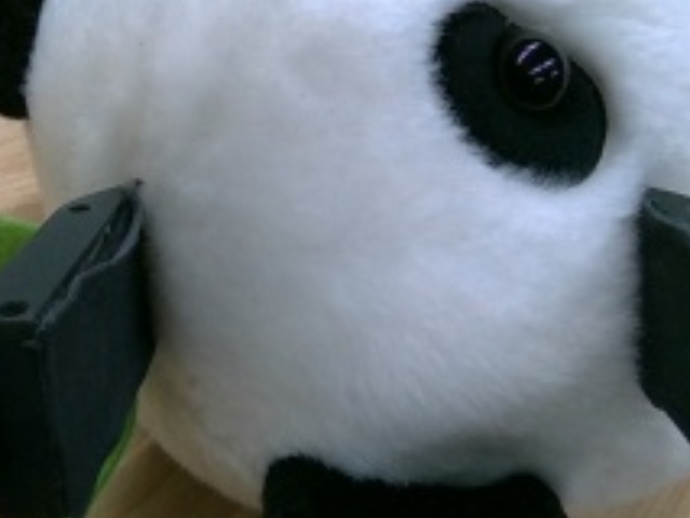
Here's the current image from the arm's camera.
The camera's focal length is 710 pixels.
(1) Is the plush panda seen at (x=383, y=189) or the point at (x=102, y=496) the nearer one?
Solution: plush panda seen at (x=383, y=189)
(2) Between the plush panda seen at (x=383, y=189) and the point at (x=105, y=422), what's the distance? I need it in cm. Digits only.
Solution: 4.2
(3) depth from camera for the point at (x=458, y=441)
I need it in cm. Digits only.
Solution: 8.2
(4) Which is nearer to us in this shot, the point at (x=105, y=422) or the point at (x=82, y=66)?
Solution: point at (x=105, y=422)
